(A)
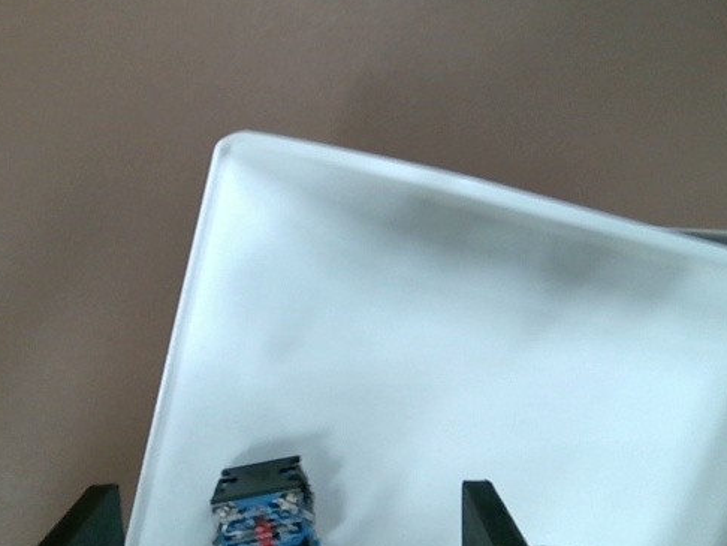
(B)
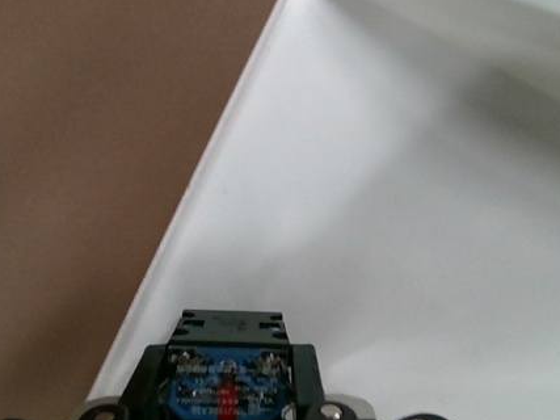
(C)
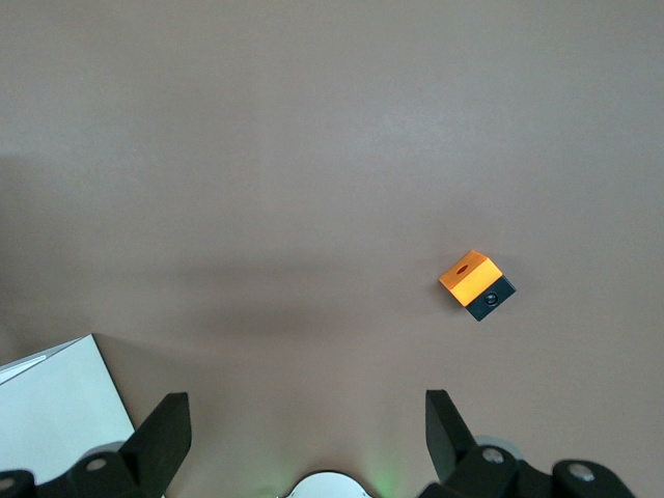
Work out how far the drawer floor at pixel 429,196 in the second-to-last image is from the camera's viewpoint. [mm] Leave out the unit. 160
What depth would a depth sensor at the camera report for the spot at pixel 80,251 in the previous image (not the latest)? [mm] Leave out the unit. 297
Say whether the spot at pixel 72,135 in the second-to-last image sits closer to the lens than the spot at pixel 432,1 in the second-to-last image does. no
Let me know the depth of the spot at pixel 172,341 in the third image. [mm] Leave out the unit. 674
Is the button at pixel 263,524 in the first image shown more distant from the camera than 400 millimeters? no
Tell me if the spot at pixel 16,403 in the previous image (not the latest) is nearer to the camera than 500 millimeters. yes
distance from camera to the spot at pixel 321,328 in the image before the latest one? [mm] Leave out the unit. 165
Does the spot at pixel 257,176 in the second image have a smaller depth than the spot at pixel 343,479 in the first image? yes
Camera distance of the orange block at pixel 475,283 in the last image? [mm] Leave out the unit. 571
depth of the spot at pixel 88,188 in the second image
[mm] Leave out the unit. 292
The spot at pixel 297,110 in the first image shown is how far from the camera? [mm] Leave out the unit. 347
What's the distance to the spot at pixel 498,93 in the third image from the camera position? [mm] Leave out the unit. 594
